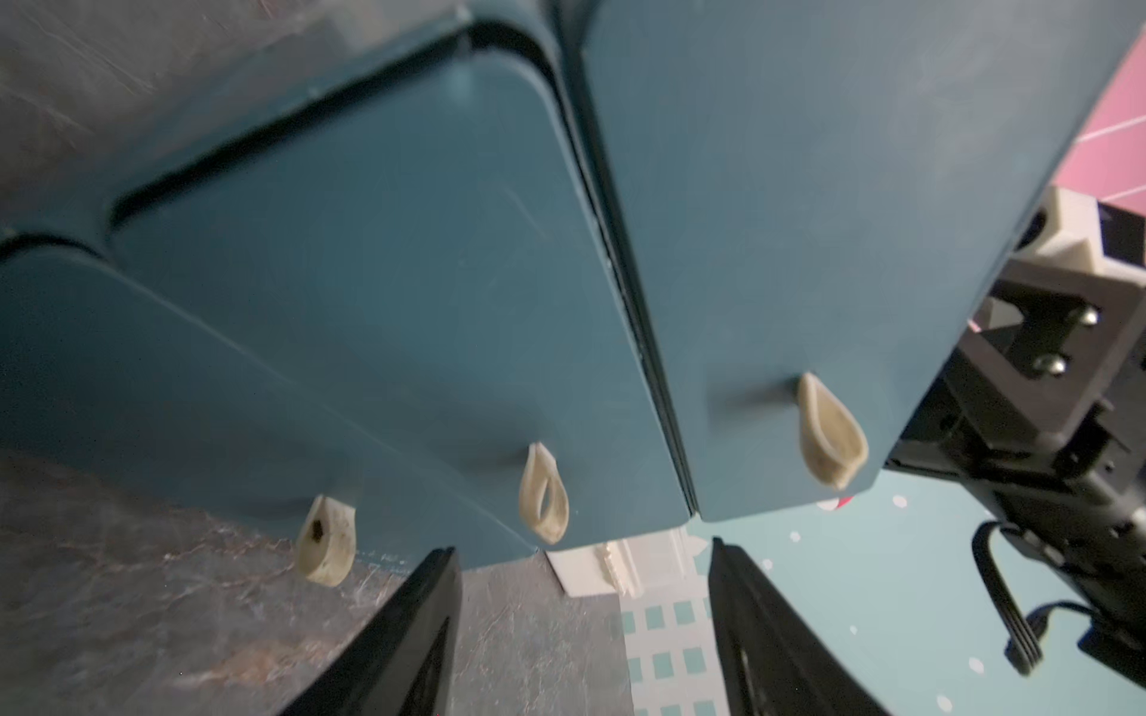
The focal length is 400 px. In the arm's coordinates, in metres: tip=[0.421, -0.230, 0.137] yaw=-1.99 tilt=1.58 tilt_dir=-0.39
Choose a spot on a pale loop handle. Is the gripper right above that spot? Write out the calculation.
Pale loop handle: pixel (539, 478)
Spot straight below the gripper: (170, 678)
Gap right in the picture ≈ -0.014 m (measured in the arm's xy plane; from this camera angle, the point appears right of the landing spot)
Gap up in the picture ≈ 0.018 m
Picture right, in the arm's axes = (cos(yaw), sin(yaw)) = (cos(-1.99), sin(-1.99)) = (-0.407, -0.913)
Picture up, in the arm's axes = (-sin(yaw), cos(yaw)) = (0.913, -0.407)
Move = gap right · picture right + gap up · picture up = -0.014 · (-0.407, -0.913) + 0.018 · (0.913, -0.407) = (0.022, 0.005) m
Goal = tip + move = (0.421, -0.230) + (0.022, 0.005) = (0.443, -0.225) m
Distance to move = √(0.022² + 0.005²) = 0.023 m
Lined up (within 0.02 m)? 0.023 ≥ 0.02, so no
